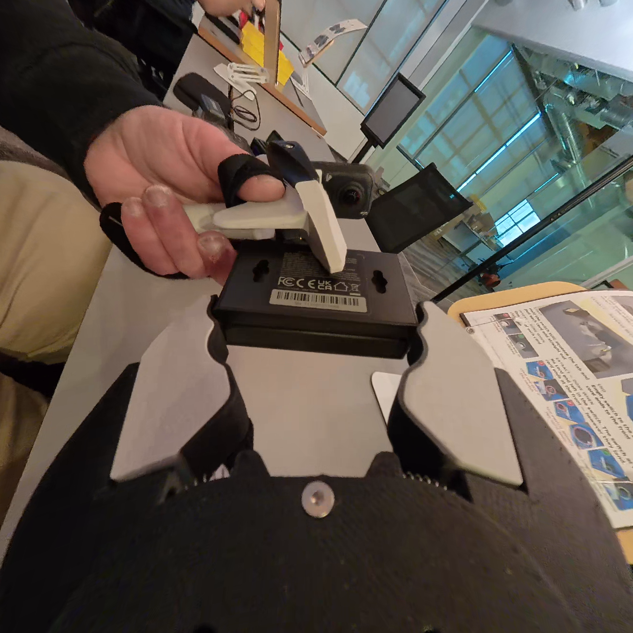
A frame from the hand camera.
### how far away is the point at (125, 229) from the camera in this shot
around 15.6 cm

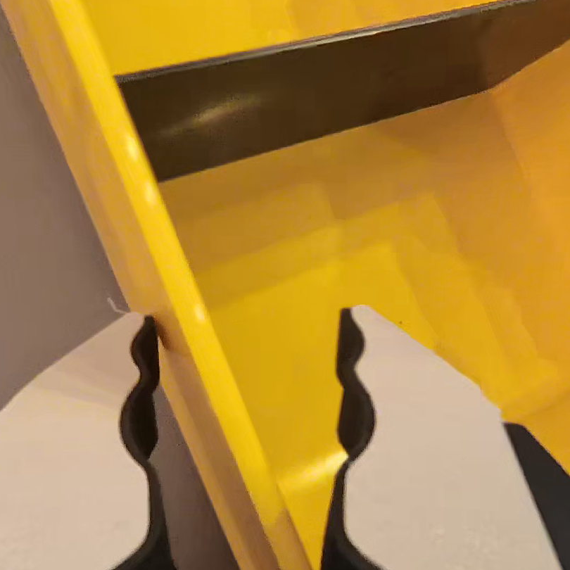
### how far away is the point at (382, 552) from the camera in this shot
around 6.7 cm

